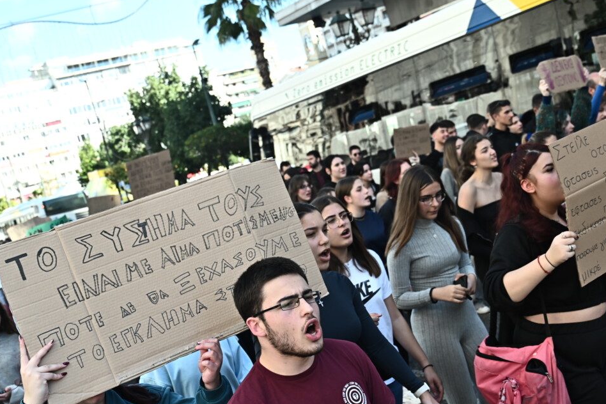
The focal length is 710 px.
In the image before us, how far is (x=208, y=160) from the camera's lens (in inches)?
1530

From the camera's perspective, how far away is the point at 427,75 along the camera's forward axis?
13111 millimetres

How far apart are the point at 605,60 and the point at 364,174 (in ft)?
10.4

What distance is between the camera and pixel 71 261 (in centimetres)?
262

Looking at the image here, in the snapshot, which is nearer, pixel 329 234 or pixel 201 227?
pixel 201 227

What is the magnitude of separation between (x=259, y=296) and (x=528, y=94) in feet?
32.3

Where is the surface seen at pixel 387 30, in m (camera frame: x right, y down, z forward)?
(2.91, -5.94, 24.63)

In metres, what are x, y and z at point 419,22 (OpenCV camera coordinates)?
(2.14, -3.31, 13.06)

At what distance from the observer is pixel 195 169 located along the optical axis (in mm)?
48161

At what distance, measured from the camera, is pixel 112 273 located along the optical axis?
2698 mm

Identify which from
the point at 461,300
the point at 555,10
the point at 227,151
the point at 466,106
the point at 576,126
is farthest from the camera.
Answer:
the point at 227,151

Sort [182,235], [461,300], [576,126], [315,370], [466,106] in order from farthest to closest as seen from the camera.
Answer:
[466,106]
[576,126]
[461,300]
[182,235]
[315,370]

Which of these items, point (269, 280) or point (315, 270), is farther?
point (315, 270)

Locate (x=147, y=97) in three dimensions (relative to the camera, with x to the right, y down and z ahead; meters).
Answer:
(-11.13, -7.47, 50.97)

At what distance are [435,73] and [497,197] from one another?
789 cm

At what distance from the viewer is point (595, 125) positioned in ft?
10.1

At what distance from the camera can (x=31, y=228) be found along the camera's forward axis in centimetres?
2786

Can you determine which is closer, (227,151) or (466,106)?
(466,106)

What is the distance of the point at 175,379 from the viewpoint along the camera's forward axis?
3119 millimetres

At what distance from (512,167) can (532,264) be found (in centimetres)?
50

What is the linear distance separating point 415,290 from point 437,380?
2.50ft

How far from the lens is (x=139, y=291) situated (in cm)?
273

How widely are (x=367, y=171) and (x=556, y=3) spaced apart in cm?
409
